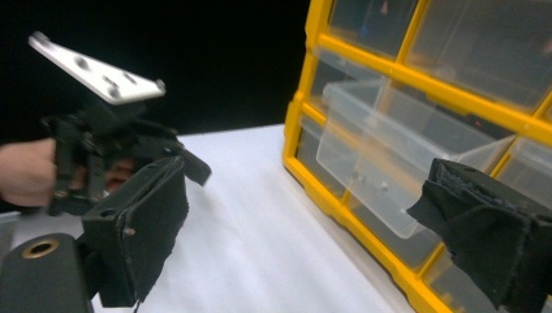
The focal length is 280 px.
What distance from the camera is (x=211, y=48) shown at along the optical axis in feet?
1.645

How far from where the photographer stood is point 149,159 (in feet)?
0.895

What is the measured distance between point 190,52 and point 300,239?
0.361 metres

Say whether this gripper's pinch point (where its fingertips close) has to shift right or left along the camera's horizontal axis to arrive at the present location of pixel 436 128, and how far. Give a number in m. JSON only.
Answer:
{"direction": "right", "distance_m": 0.141}

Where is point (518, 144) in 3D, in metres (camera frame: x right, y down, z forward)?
(0.175, -0.009, 0.201)

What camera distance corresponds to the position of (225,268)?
0.302 meters

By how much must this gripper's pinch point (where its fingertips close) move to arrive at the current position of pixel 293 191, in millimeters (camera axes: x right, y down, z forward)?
(19, 43, 312)

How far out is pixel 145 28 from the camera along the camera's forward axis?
0.442m

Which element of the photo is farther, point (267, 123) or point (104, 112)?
point (267, 123)

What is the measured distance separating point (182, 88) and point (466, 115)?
43.4cm

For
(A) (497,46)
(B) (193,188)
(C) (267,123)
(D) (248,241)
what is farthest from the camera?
(C) (267,123)

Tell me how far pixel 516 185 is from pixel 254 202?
279mm

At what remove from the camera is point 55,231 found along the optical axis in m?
0.306

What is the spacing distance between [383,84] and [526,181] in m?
0.146

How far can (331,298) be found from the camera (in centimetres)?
29.2

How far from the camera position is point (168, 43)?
0.466 m

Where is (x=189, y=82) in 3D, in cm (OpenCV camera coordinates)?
(-15.4, -13.3, 50.8)

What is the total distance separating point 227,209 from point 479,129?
28.7 cm

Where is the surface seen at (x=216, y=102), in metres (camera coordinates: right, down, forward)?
(-0.112, -0.105, 0.548)

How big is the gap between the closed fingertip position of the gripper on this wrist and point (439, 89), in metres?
0.201

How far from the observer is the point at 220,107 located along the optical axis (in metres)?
0.556

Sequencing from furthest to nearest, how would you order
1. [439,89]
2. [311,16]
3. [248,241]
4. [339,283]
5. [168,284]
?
[311,16] → [248,241] → [339,283] → [168,284] → [439,89]

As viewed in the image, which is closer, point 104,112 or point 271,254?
point 104,112

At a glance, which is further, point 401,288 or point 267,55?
point 267,55

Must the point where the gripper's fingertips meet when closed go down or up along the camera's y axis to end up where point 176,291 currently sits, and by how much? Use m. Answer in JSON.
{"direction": "down", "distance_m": 0.122}

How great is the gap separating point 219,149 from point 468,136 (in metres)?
0.358

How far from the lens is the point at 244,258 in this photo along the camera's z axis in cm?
31.5
